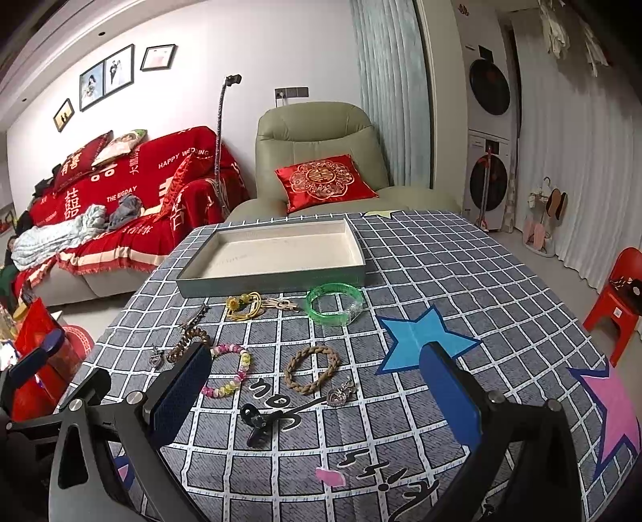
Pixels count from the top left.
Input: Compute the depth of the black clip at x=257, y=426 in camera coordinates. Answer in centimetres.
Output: Estimated at 17.3 centimetres.
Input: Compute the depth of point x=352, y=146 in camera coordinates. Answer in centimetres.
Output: Estimated at 131.4 centimetres.
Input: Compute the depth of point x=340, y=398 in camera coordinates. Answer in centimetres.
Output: Estimated at 20.4 centimetres.
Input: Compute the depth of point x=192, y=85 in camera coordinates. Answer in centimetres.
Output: Estimated at 132.9 centimetres.
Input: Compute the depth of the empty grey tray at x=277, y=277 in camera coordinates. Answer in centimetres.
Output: Estimated at 34.3 centimetres.
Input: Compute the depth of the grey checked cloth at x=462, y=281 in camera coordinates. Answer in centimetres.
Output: Estimated at 34.0 centimetres.
